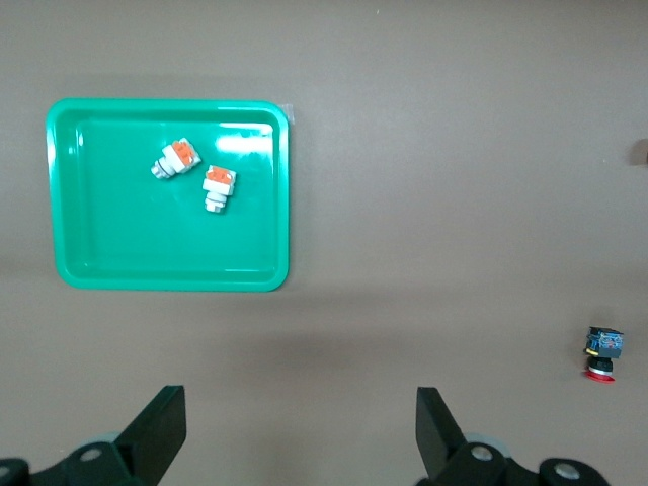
(1) Where along the depth axis is point (x=398, y=149), counting from the camera?
[A] 27.3 cm
[B] 39.2 cm
[C] 56.3 cm
Solution: C
(2) Length of the straight line joining point (x=398, y=149) and point (x=220, y=467)?
[A] 93.2 cm
[B] 56.7 cm
Solution: B
(3) How far back from the lens is point (x=182, y=252)?
[A] 31.5 cm
[B] 106.9 cm
[C] 58.0 cm
Solution: C
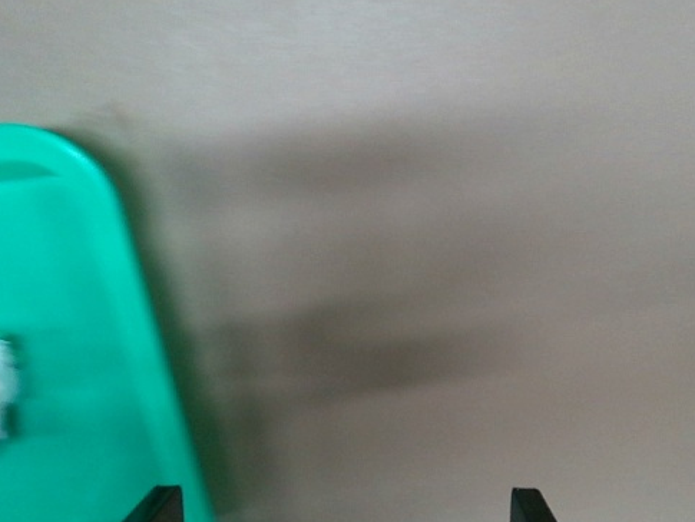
(4) Where along the depth axis is point (x=265, y=505), counting from the camera?
[A] 31.5 cm
[B] 65.5 cm
[C] 45.4 cm
[D] 21.9 cm
Solution: A
(5) Length of the straight line joining point (x=103, y=148) and point (x=350, y=429)?
[A] 8.6 cm
[B] 18.6 cm
Solution: B
(6) How far back from the lens is point (x=466, y=324)?
[A] 62.6 cm
[B] 28.7 cm
Solution: B
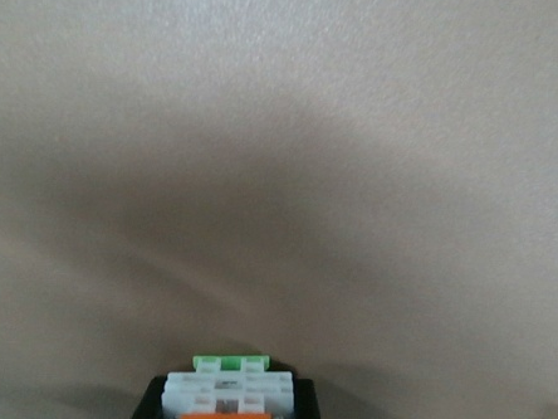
(7) Where along the depth axis is point (x=455, y=118), counting from the camera?
[A] 9.7 cm
[B] 6.7 cm
[C] 20.4 cm
[D] 14.1 cm
Solution: D
(8) Length of the straight line joining point (x=473, y=273) and point (x=532, y=315)?
[A] 2.7 cm
[B] 1.4 cm
Solution: A
(9) How far back from the lens is point (x=109, y=142)?
[A] 23.9 cm
[B] 7.4 cm
[C] 13.2 cm
[D] 4.1 cm
Solution: C
